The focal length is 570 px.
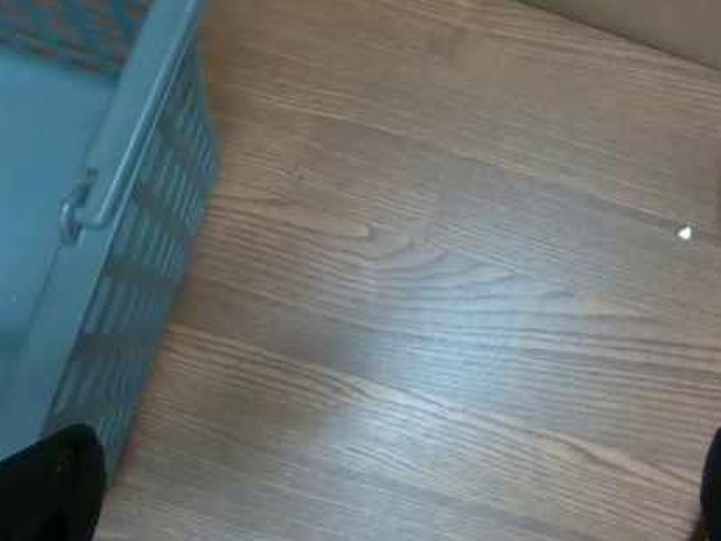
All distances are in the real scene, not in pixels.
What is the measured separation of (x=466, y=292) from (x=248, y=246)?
0.621 feet

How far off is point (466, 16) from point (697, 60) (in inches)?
9.18

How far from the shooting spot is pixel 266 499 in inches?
17.90

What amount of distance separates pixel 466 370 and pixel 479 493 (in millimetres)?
100

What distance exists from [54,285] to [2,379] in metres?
0.309

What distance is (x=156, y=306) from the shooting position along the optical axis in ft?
1.302

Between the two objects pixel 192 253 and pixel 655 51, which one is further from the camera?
pixel 655 51

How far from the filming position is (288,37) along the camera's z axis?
509mm

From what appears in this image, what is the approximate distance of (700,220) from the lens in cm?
51.1

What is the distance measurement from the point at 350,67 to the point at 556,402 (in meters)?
0.347

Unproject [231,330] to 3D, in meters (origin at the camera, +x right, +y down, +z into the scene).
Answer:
(-0.104, 0.049, 0.470)

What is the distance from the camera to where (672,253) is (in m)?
0.505

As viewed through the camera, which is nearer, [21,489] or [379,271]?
[21,489]

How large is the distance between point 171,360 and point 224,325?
0.159ft

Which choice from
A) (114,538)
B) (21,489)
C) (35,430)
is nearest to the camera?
(21,489)

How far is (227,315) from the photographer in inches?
18.57

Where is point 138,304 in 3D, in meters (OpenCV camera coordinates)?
(-0.131, 0.020, 0.344)

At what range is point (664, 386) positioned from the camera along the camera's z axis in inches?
19.22

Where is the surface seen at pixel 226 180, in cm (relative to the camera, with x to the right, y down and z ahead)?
(-11.3, -7.6, 48.7)

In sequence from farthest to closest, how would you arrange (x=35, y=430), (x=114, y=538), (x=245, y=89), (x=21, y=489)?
(x=245, y=89) → (x=114, y=538) → (x=35, y=430) → (x=21, y=489)

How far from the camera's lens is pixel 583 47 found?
52.7 centimetres

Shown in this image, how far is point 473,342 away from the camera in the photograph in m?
0.482

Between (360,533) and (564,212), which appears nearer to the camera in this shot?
(360,533)
